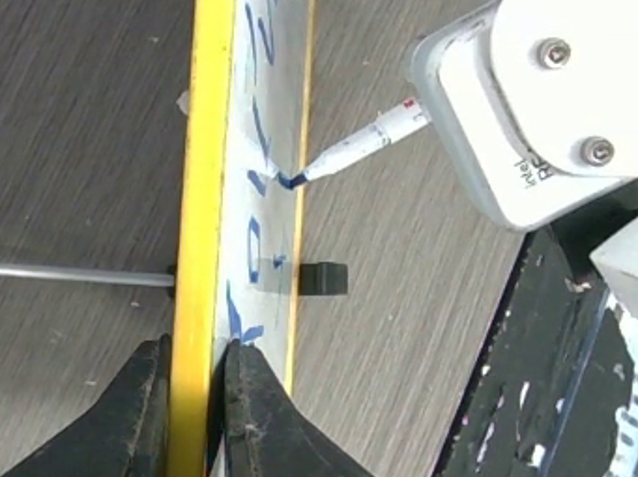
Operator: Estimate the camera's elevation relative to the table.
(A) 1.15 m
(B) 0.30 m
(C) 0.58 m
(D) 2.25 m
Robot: B
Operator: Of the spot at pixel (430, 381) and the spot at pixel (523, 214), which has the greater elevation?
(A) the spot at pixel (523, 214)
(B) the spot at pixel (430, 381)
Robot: A
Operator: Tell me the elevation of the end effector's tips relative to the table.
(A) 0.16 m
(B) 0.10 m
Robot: A
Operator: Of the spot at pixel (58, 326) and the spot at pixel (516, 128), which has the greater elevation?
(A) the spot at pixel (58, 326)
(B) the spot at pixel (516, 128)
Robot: B
